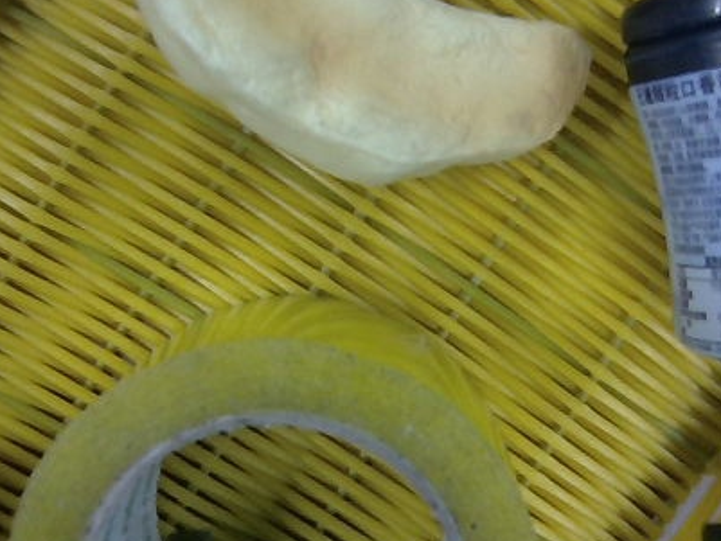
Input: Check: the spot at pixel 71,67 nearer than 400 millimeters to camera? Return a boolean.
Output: true
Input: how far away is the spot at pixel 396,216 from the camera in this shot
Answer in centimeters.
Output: 21.2 centimeters
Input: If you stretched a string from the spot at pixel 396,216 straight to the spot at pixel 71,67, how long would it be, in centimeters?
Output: 8.9 centimeters
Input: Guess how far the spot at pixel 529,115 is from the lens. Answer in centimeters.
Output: 17.7 centimeters
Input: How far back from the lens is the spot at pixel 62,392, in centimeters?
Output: 22.2 centimeters
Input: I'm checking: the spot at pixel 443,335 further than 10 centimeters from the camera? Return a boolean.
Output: true
